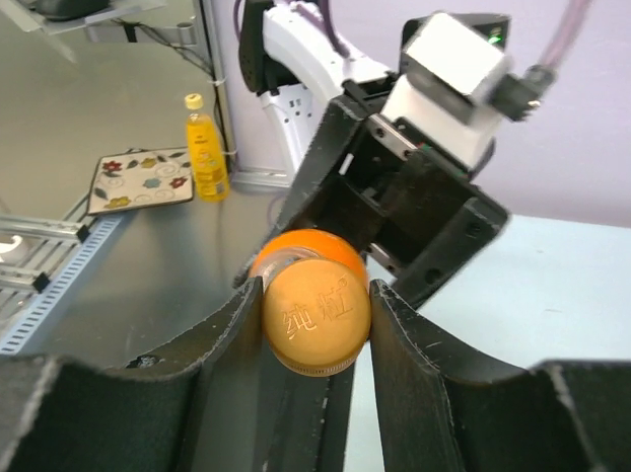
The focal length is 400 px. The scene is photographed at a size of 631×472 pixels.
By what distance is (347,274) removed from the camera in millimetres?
141

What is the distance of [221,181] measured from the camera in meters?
0.834

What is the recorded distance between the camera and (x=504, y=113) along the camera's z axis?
6.87 inches

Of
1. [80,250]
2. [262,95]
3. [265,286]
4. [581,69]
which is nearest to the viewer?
[265,286]

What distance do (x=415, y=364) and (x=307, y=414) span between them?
503mm

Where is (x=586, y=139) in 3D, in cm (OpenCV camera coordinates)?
(52.1, -18.6, 74.7)

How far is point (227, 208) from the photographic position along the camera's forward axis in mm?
844

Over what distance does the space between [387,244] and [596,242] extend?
28.71 inches

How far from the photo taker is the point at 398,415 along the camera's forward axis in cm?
8.6

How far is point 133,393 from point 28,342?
2.360ft

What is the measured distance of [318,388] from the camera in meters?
0.551

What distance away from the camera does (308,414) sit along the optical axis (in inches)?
20.63

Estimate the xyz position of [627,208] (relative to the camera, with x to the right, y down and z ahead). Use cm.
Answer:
(66.8, -6.0, 82.9)

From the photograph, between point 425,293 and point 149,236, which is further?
point 149,236

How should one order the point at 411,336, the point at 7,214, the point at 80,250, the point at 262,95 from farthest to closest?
the point at 7,214
the point at 80,250
the point at 262,95
the point at 411,336

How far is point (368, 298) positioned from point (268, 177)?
79.5 cm

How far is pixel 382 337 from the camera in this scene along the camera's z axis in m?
0.106

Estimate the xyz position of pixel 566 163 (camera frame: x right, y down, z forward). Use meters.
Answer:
(0.508, -0.147, 0.788)

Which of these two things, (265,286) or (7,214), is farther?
(7,214)

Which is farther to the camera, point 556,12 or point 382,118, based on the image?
point 556,12

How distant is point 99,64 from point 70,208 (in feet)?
1.031

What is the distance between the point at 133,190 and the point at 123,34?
1.007 feet

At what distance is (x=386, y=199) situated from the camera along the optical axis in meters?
0.222
